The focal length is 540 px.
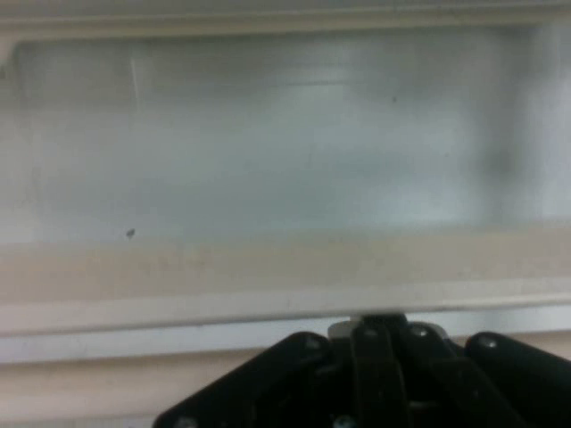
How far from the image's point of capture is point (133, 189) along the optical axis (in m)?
0.360

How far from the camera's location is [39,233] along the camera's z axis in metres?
0.349

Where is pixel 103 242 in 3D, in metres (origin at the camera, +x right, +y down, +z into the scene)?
(-0.118, 0.019, 0.349)

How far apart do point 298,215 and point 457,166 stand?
115 mm

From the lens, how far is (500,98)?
38.9 cm

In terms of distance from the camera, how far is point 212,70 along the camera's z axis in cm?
38.9

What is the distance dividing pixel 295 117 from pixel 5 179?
0.198 meters

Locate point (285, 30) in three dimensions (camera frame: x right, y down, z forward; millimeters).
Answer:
(-1, -123, 365)

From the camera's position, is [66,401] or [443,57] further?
[443,57]

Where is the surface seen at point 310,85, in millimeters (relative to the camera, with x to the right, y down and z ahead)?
(18, -92, 388)

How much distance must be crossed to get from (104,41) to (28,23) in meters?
0.057

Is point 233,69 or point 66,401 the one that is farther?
point 233,69

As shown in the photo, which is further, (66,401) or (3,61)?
(3,61)

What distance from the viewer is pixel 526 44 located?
40.1cm

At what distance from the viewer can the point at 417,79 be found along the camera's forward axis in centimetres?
39.2

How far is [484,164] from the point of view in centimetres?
37.3

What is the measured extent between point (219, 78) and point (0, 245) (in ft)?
0.599

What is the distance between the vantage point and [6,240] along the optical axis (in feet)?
1.138

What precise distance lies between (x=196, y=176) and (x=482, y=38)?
231 mm

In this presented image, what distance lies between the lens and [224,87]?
386 millimetres
